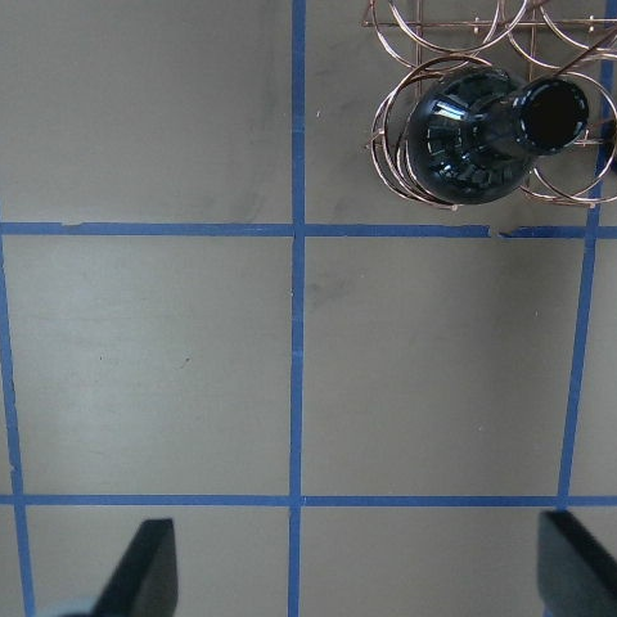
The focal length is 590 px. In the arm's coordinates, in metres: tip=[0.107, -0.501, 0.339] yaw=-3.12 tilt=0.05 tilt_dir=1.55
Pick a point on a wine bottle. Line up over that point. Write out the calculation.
Wine bottle: pixel (481, 127)
Where the gripper would land: (325, 320)
Error right in the image ≈ 0.066 m
Error up in the image ≈ 0.122 m
Image right, in the arm's axes = (cos(yaw), sin(yaw)) = (cos(-3.12), sin(-3.12)) = (-1.000, -0.022)
Image up, in the arm's axes = (-sin(yaw), cos(yaw)) = (0.022, -1.000)
Move = error right × image right + error up × image up = 0.066 × (-1.000, -0.022) + 0.122 × (0.022, -1.000) = (-0.063, -0.123) m
Target = tip + move = (0.107, -0.501) + (-0.063, -0.123) = (0.044, -0.624) m
Length of the move = √((-0.063)² + (-0.123)²) = 0.138 m
Lined up to begin with (within 0.02 m)? 0.138 ≥ 0.02, so no
